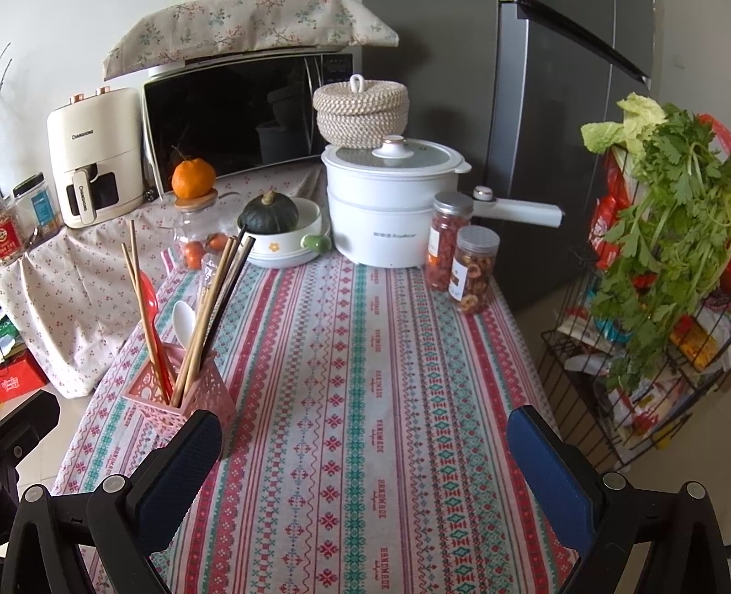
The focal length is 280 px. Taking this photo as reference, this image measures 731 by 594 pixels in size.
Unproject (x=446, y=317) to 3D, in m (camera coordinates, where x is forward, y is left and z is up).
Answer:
(0.486, -0.117, -0.015)

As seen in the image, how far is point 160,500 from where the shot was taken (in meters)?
0.060

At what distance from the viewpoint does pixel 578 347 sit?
512mm

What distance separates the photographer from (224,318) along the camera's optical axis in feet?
1.559

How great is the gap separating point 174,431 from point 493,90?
0.771 m

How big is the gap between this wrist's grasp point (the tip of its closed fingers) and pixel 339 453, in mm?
226

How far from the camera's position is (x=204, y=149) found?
22.81 inches

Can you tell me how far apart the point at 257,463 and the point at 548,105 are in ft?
2.684

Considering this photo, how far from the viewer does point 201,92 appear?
1.641ft

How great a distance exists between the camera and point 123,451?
29.2 cm

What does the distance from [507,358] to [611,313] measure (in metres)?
0.166

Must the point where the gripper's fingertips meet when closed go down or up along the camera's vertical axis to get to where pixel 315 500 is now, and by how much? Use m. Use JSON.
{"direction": "down", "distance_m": 0.148}

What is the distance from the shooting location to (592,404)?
46.1 cm

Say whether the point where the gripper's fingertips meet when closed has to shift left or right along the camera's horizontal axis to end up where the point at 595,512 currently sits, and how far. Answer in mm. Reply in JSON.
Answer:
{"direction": "right", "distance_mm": 52}

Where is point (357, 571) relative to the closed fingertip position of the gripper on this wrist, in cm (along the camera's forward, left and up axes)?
(9.2, 0.9, -19.1)

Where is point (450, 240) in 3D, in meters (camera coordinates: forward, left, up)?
(0.471, -0.122, 0.097)

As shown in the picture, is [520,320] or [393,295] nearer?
[393,295]

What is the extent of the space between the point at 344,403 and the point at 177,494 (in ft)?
1.017

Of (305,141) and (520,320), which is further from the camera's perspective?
(520,320)

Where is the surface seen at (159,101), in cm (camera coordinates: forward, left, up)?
(46.1, 40.0, 39.6)

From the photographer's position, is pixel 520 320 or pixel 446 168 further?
pixel 520 320

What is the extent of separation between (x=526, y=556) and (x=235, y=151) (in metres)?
0.812

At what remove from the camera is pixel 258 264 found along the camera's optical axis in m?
0.562

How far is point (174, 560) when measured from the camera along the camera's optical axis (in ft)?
0.682

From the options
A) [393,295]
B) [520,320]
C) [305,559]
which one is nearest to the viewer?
[305,559]

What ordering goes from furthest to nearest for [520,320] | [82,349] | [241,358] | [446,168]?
[520,320] > [82,349] > [446,168] > [241,358]

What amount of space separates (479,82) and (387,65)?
282mm
